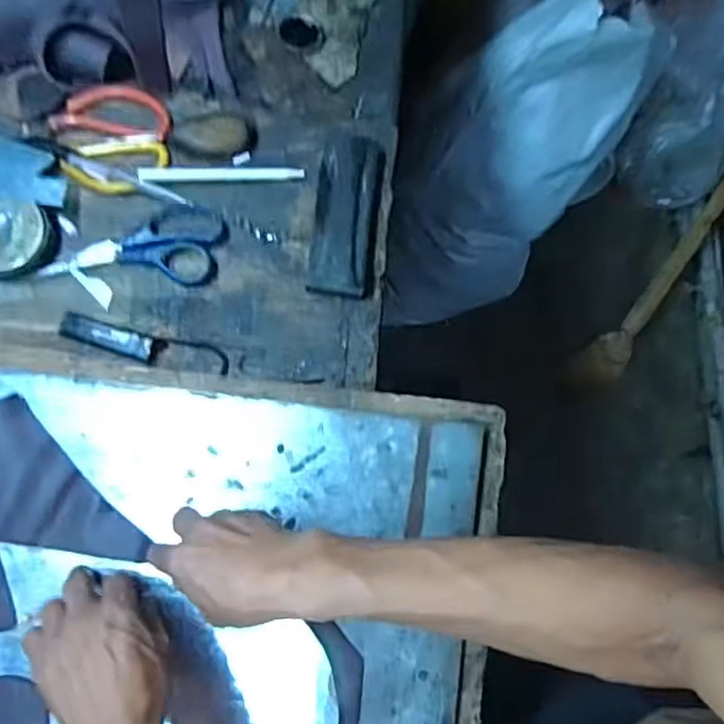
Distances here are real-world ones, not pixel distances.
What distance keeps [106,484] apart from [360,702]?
0.878 feet

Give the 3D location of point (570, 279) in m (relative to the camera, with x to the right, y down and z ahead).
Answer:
(0.456, -0.165, 1.485)

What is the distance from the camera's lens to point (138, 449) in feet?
1.779

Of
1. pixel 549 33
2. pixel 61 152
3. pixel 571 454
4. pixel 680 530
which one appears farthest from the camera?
pixel 680 530

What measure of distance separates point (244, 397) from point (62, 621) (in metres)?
0.215

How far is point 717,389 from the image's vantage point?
4.968 ft

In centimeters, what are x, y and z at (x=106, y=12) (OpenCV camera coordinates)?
(-23.4, -31.1, 68.6)

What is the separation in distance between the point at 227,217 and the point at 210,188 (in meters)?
0.032

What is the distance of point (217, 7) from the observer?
0.720 metres

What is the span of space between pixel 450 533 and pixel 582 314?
107.3 cm

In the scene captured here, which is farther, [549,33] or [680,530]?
[680,530]

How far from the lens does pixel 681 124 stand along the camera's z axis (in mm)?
1433

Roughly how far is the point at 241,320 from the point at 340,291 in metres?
0.091

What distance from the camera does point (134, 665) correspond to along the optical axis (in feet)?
1.312

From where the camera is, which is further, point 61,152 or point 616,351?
point 616,351

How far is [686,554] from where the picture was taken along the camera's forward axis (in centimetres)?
145.8

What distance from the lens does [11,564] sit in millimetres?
503

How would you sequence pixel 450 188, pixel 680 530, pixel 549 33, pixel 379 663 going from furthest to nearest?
pixel 680 530 > pixel 450 188 > pixel 549 33 > pixel 379 663

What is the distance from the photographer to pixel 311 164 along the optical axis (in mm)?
648

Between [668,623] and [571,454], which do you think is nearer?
[668,623]

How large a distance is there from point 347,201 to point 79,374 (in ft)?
0.911

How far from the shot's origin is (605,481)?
1346 mm

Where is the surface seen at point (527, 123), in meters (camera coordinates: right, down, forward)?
(0.257, -0.352, 1.091)
